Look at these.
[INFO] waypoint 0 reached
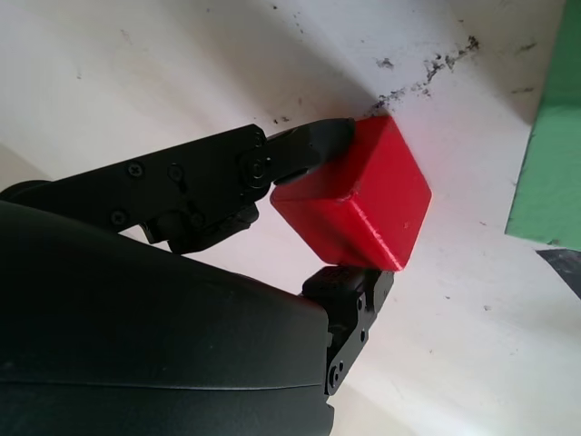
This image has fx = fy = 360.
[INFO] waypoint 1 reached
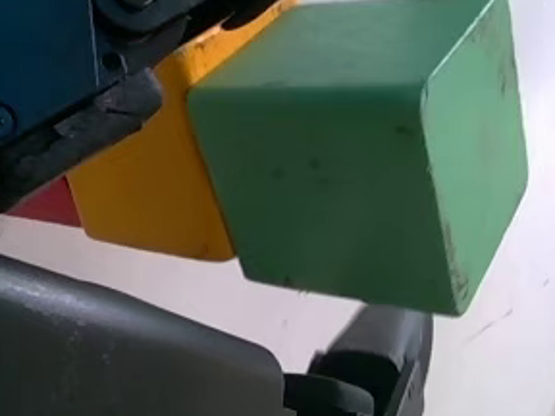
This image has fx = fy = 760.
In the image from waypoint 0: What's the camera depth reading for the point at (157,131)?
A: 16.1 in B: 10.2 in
B: 10.2 in
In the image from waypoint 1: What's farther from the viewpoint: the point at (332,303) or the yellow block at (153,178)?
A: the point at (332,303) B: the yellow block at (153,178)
A: the point at (332,303)
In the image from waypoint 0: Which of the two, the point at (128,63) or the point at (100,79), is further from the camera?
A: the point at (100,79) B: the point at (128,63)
A: the point at (100,79)
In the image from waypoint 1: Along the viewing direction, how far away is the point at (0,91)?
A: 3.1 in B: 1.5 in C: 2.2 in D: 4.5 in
A: 3.1 in
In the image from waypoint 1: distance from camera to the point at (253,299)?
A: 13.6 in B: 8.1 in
A: 13.6 in
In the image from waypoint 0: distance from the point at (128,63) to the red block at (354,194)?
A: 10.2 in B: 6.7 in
B: 6.7 in
